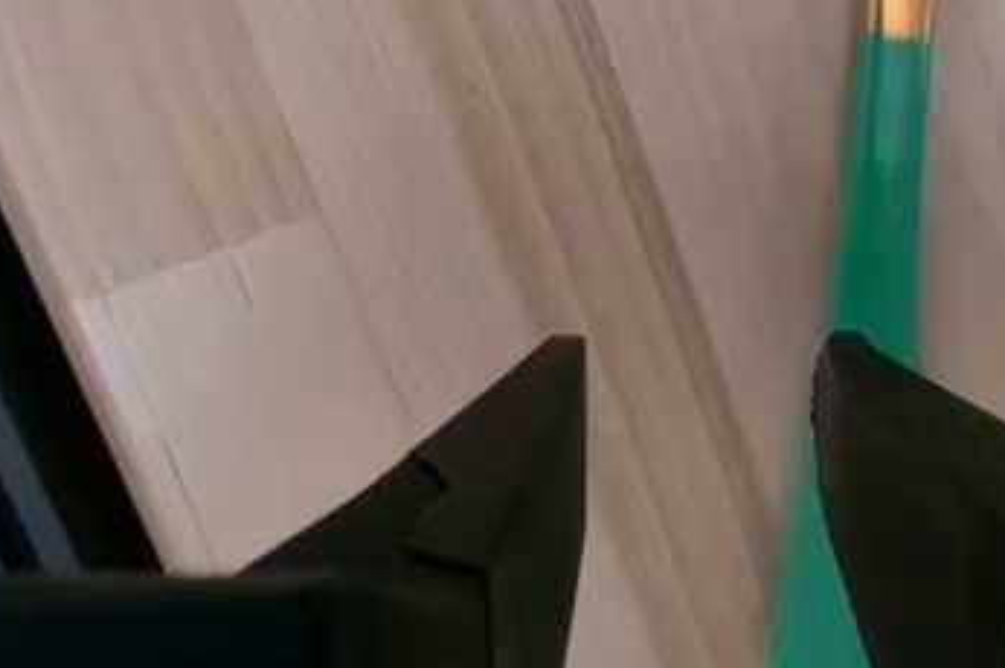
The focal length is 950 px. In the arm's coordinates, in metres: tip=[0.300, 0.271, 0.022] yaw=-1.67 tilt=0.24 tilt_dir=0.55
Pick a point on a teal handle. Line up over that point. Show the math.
Teal handle: pixel (872, 248)
Going straight down, the gripper lands at: (724, 316)
Offset right in the picture ~ 0.020 m
Offset up in the picture ~ 0.011 m
Picture right, in the arm's axes = (cos(yaw), sin(yaw)) = (cos(-1.67), sin(-1.67)) = (-0.099, -0.995)
Picture up, in the arm's axes = (-sin(yaw), cos(yaw)) = (0.995, -0.099)
Move = offset right * picture right + offset up * picture up = 0.020 * (-0.099, -0.995) + 0.011 * (0.995, -0.099) = (0.009, -0.021) m
Goal = tip + move = (0.300, 0.271) + (0.009, -0.021) = (0.309, 0.250) m
Distance to move = sqrt(0.009**2 + (-0.021)**2) = 0.023 m
Already lined up (within 0.02 m)? 0.023 >= 0.02, so no
